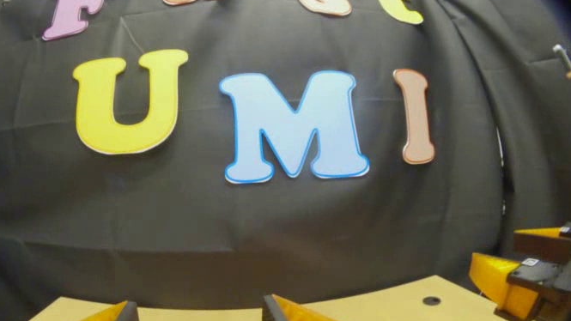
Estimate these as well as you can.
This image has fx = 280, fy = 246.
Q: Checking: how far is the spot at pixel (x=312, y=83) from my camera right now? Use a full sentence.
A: Relative to the camera, the spot at pixel (x=312, y=83) sits at a depth of 73.9 cm.
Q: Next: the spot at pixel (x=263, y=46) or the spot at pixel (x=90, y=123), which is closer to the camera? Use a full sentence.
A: In the depth comparison of the spot at pixel (x=263, y=46) and the spot at pixel (x=90, y=123), the closer one is the spot at pixel (x=90, y=123).
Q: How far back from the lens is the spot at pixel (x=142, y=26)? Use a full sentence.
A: The image puts the spot at pixel (x=142, y=26) at a depth of 64.9 cm.
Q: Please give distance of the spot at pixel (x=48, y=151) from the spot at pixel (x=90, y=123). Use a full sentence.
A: The distance separating the spot at pixel (x=48, y=151) and the spot at pixel (x=90, y=123) is roughly 15.6 cm.
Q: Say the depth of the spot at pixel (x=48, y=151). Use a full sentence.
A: Looking through the camera, the spot at pixel (x=48, y=151) is about 53.0 cm away.
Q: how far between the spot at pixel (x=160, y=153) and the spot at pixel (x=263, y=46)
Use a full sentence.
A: The actual distance between the spot at pixel (x=160, y=153) and the spot at pixel (x=263, y=46) is close to 44.7 cm.
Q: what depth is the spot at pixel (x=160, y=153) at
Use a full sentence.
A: The range from the camera to the spot at pixel (x=160, y=153) is 61.7 cm.
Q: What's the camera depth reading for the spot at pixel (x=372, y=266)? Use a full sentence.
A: The camera sees the spot at pixel (x=372, y=266) at a depth of 73.4 cm.
